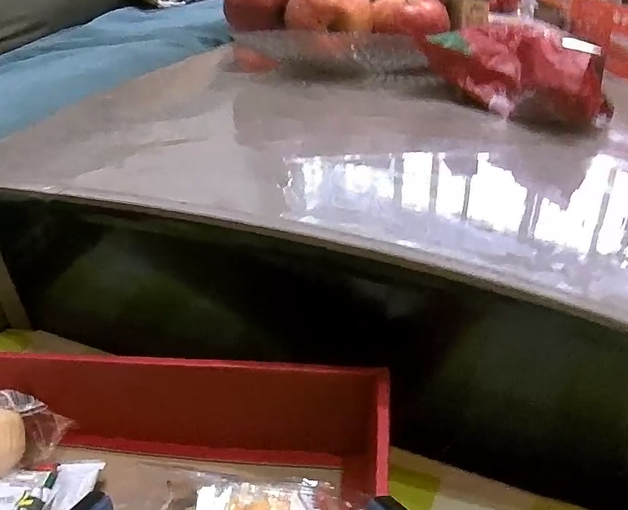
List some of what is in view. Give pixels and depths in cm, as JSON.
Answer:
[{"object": "red bag", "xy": [520, 66], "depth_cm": 40.4}, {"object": "yellow-green checked cloth", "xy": [492, 500], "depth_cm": 27.1}, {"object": "glossy grey table", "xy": [381, 158], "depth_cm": 31.9}]

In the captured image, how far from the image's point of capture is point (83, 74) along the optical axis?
1.746ft

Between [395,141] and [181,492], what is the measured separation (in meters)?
0.245

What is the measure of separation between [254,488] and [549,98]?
0.335m

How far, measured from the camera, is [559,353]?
225mm

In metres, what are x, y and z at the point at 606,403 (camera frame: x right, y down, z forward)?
(0.139, 0.061, 0.226)

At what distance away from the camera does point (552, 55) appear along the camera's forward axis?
1.205ft

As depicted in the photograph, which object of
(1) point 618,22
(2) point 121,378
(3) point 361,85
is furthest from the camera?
(1) point 618,22

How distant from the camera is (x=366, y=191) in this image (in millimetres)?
279

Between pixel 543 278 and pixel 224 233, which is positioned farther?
pixel 224 233

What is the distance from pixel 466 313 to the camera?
0.237 meters

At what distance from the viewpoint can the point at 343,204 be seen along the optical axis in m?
0.266

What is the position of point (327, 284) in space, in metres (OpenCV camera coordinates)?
(0.007, 0.014, 0.265)

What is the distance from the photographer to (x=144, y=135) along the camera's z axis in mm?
365

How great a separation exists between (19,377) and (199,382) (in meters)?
0.117

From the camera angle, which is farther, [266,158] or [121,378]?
[266,158]

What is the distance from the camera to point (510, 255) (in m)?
0.230

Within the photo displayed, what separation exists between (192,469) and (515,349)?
190 millimetres
